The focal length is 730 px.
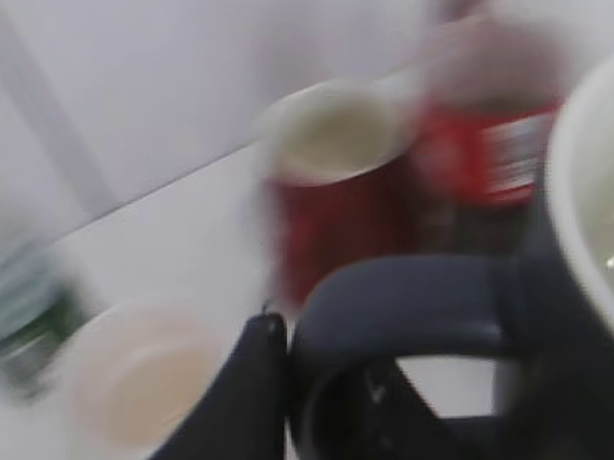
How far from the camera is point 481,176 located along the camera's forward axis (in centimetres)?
27.1

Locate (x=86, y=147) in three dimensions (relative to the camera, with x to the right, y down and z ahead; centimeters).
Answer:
(-13.6, -5.1, 44.3)

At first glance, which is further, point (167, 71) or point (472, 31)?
point (167, 71)

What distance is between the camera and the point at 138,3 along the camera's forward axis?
40.2cm

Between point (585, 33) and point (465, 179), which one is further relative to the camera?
point (585, 33)

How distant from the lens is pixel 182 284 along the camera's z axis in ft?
1.386

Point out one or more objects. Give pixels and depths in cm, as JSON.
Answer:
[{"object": "handle", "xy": [410, 306], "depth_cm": 9.2}]

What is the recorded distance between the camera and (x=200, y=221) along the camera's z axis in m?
0.455

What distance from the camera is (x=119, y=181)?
469mm

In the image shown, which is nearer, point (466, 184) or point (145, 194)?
point (466, 184)

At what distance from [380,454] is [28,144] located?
1.280ft

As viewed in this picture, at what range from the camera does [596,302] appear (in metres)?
0.074

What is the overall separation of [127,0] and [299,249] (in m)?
0.177

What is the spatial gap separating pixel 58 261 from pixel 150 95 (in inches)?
5.81

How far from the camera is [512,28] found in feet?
0.795

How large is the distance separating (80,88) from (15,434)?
7.50 inches

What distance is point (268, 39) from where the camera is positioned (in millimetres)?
459

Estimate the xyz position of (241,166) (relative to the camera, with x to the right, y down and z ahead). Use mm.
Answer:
(-43, -42, 482)
